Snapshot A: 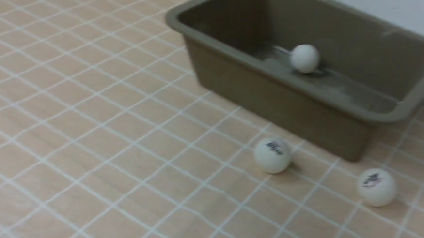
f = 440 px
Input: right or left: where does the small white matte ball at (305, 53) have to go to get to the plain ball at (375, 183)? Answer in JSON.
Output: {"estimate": "right"}
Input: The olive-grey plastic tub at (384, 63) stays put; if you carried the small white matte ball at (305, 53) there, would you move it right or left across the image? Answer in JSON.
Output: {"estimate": "right"}
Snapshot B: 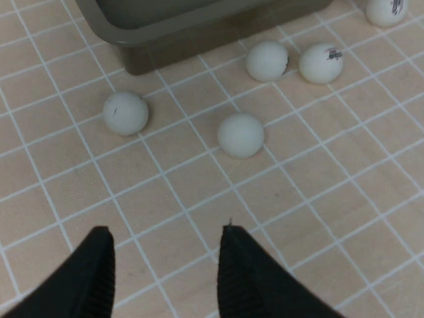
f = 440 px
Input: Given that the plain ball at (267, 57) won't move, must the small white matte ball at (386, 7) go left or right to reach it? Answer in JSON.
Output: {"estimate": "left"}
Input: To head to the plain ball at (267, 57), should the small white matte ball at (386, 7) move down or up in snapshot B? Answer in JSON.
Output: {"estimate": "down"}
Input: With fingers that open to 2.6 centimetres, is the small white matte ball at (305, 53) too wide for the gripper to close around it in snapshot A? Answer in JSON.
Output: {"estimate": true}
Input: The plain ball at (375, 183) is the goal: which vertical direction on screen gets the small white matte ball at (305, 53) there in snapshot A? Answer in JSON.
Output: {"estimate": "down"}
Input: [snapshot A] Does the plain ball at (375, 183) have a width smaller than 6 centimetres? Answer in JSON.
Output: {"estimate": true}
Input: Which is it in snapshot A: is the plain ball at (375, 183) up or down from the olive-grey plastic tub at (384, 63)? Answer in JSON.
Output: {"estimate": "down"}
